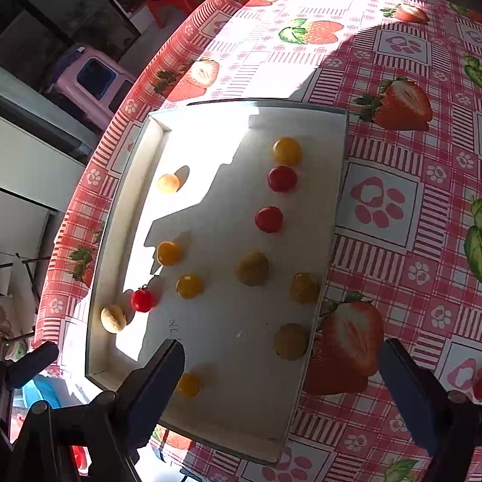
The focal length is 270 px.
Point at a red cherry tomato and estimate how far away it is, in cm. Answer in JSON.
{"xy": [269, 218], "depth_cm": 20.3}
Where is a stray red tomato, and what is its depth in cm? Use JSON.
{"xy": [141, 298], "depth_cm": 21.7}
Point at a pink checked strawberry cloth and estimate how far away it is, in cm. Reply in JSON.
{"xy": [463, 138], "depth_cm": 19.7}
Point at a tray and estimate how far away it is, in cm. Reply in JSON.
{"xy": [242, 409], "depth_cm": 20.3}
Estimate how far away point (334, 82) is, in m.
0.231
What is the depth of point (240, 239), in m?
0.221
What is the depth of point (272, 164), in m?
0.225
